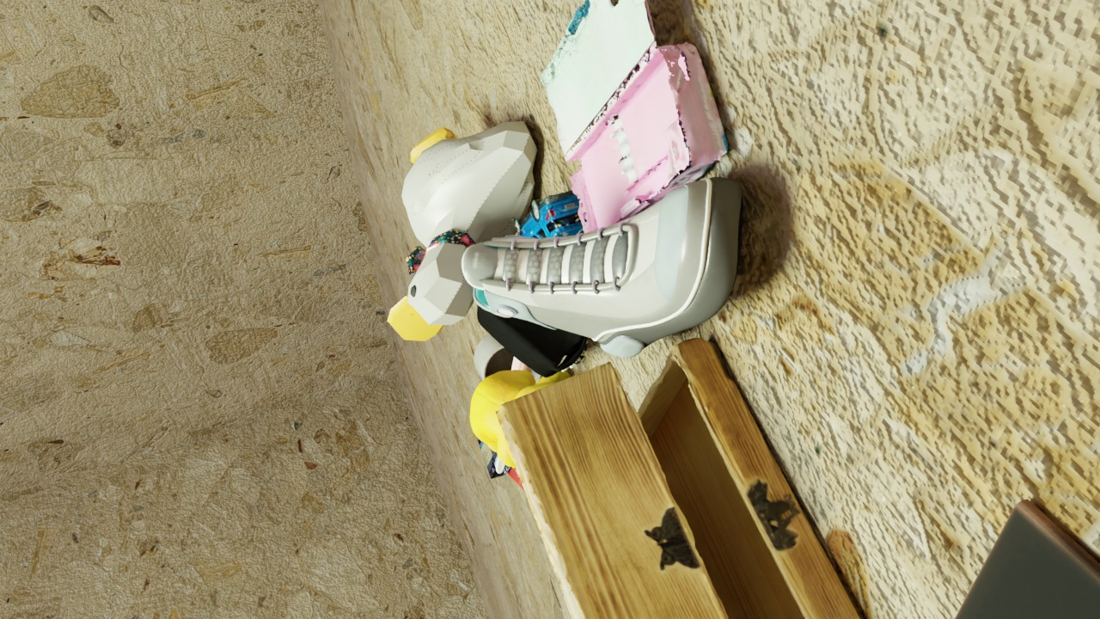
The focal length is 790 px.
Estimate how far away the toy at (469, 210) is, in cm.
87.9
